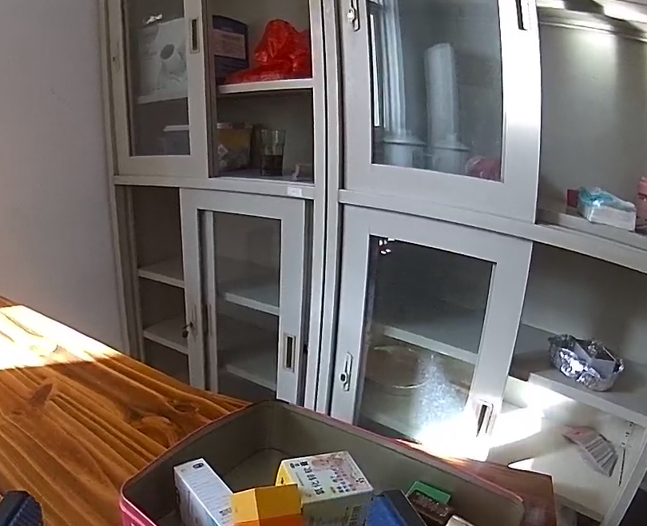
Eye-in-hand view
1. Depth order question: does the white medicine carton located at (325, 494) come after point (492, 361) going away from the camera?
No
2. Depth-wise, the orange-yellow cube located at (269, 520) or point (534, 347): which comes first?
orange-yellow cube located at (269, 520)
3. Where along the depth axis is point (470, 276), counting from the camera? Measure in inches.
39.9
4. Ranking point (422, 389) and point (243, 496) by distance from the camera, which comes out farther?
point (422, 389)
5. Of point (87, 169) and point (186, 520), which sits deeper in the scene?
point (87, 169)
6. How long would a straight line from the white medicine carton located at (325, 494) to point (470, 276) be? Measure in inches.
31.9
